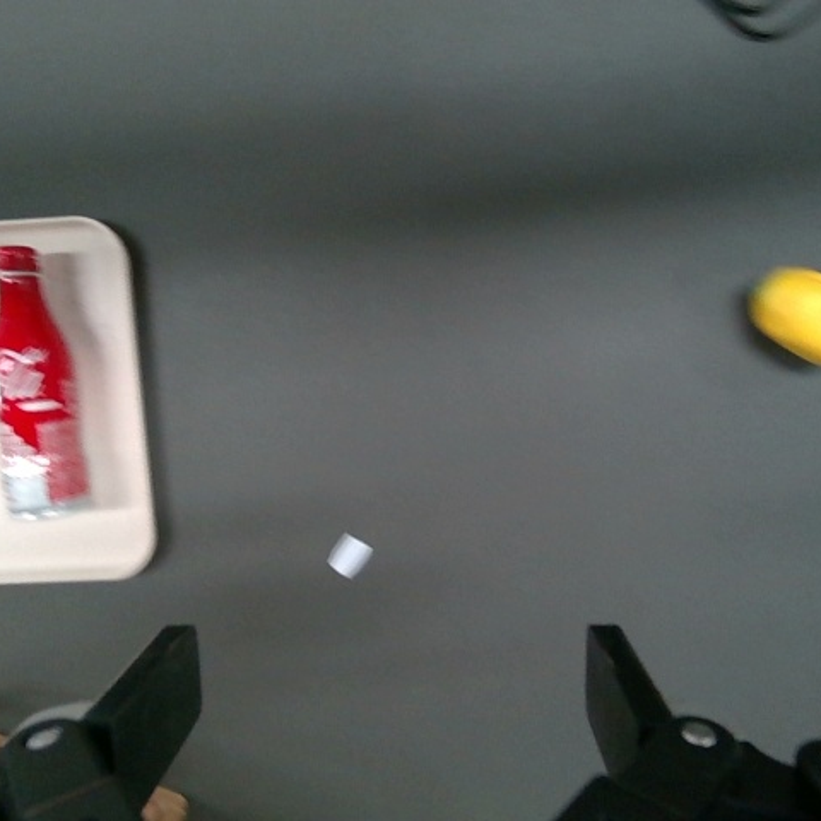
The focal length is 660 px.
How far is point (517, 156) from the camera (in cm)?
47.6
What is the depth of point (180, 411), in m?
0.493
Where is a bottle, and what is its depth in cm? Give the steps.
Position in the image: (29, 366)
Opposite edges: (11, 246), (50, 515)
Apparent size = √((50 - 11)² + (515 - 246)²) = 272 px
Actual size ≈ 19.2 cm
Distance = focal length × actual size / apparent size = 660 × 19.2 / 272 = 46.6 cm
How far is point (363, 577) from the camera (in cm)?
50.1
